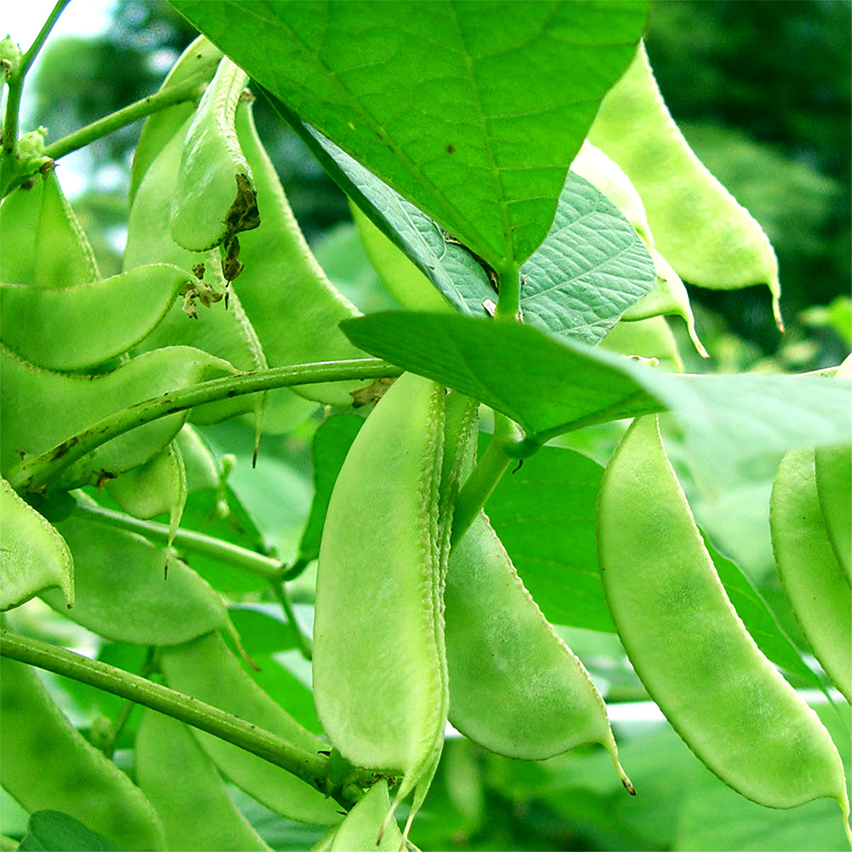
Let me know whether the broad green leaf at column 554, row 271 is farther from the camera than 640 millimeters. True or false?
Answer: False.
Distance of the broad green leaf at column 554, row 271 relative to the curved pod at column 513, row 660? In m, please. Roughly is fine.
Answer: Around 0.08 meters.
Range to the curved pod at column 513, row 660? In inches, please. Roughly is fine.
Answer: 13 inches from the camera.
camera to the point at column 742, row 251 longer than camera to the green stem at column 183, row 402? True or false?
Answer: True.
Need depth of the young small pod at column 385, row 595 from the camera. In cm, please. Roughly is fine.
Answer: The camera is 30 centimeters from the young small pod at column 385, row 595.
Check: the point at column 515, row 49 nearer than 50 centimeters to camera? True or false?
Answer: True.
